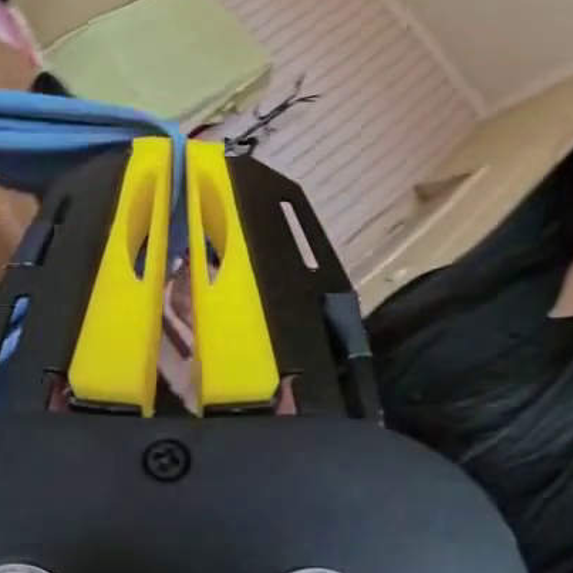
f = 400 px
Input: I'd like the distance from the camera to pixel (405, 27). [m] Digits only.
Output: 3.08
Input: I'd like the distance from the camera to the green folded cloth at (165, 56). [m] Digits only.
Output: 2.23
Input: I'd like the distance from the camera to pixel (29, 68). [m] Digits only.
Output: 1.08
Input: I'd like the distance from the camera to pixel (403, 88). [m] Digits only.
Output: 3.18
